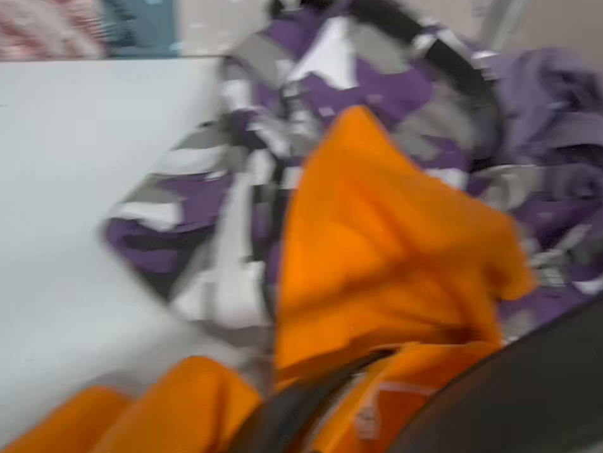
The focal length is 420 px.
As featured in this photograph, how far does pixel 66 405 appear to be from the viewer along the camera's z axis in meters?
0.244

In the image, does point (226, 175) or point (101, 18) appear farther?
point (101, 18)

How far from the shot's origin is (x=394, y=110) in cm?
44.3

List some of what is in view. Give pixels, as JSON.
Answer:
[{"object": "belt", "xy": [574, 357]}]

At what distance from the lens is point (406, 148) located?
421mm

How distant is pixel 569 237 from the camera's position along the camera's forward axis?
389 mm

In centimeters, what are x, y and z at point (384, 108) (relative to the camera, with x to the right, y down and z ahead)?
(9.0, -11.7, 44.6)

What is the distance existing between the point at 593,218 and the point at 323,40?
338mm

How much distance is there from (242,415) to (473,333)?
15.8 centimetres

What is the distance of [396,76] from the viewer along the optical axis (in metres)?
0.439

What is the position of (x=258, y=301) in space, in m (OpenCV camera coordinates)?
(-0.025, 0.044, 0.274)

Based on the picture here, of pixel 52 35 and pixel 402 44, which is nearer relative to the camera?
pixel 402 44

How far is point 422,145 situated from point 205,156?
0.693 ft

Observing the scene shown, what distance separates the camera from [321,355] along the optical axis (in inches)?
10.23

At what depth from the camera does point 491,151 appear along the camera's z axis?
1.395 ft

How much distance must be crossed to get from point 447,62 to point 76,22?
1.352 ft

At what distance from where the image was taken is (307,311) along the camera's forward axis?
10.49 inches

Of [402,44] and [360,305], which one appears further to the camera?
[402,44]
